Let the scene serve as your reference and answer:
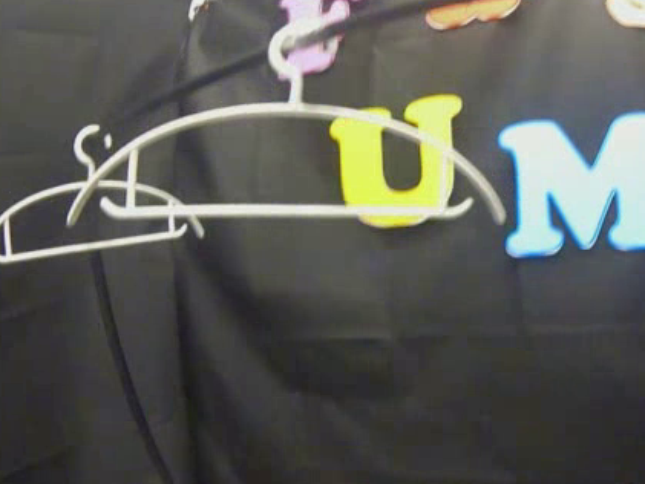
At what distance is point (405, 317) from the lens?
91.5 centimetres

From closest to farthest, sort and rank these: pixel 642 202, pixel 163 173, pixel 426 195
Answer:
pixel 642 202, pixel 426 195, pixel 163 173

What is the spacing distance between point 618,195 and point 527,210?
0.17 meters

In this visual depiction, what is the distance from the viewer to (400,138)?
930 millimetres

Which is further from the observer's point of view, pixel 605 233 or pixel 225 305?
pixel 225 305

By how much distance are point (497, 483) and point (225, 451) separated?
0.69m

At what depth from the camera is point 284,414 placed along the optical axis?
1.05 meters

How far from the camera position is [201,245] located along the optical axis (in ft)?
3.74

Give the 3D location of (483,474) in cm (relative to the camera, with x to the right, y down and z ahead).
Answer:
(30.3, 54.3, 86.2)

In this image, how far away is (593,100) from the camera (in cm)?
75.5

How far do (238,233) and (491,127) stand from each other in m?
0.59

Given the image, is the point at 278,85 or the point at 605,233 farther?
the point at 278,85

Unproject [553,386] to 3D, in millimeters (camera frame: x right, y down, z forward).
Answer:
(423, 309, 801)

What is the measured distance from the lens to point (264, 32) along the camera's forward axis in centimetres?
108.7

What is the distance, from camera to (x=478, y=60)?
2.795ft

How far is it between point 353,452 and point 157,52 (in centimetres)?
128.4

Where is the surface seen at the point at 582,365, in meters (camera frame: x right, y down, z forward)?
(0.472, 0.258, 0.779)

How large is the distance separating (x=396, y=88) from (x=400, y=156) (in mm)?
161

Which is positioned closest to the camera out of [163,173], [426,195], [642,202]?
[642,202]

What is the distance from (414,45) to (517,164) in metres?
0.36

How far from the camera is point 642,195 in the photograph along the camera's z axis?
717mm

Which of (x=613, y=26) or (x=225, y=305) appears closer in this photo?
(x=613, y=26)

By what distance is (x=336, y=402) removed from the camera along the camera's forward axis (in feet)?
3.23
